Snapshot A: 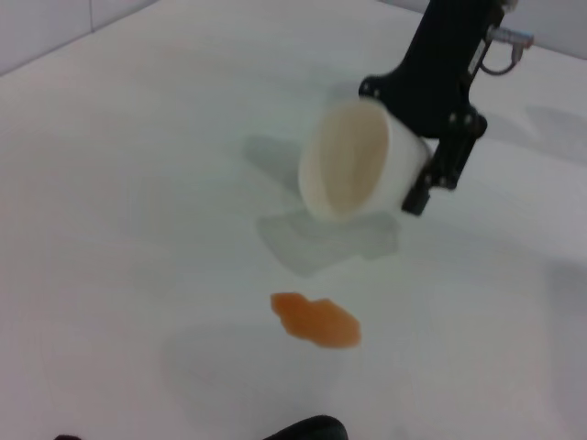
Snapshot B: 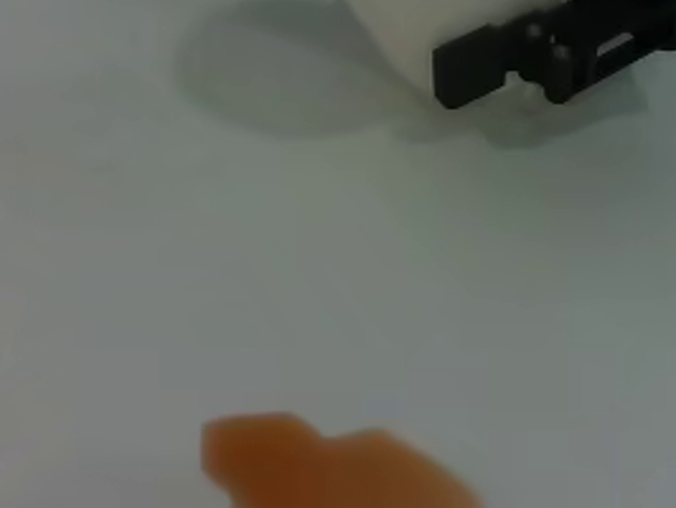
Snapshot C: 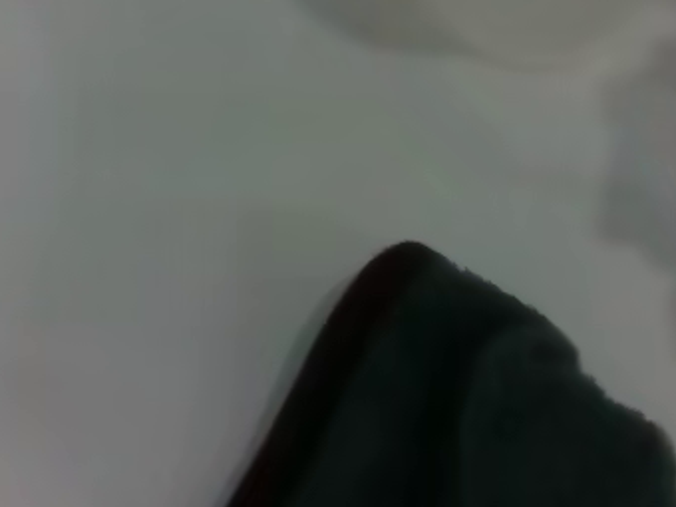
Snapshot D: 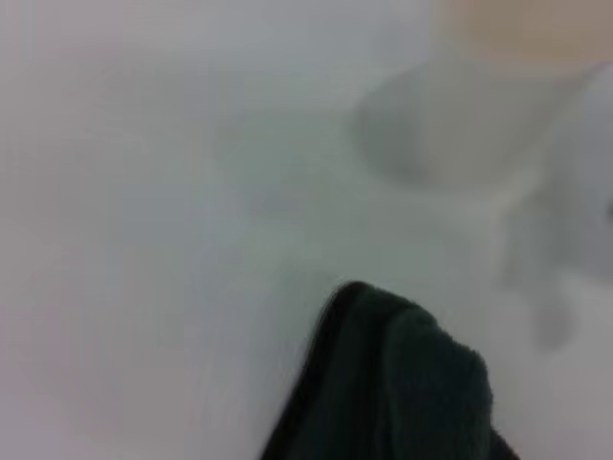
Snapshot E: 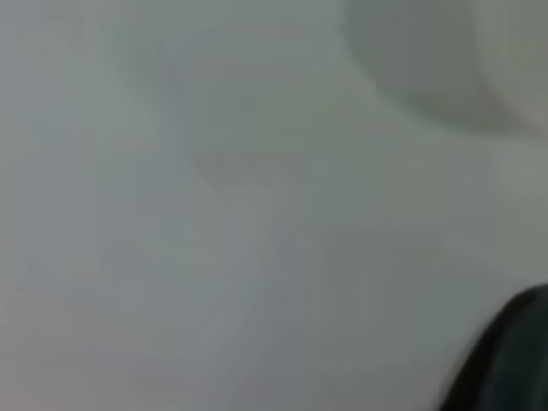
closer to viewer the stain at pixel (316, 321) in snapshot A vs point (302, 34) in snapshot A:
stain at pixel (316, 321) in snapshot A
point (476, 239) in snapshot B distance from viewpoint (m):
0.388
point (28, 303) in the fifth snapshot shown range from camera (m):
0.262
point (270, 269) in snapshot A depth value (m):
0.381
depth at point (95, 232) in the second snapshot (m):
0.369
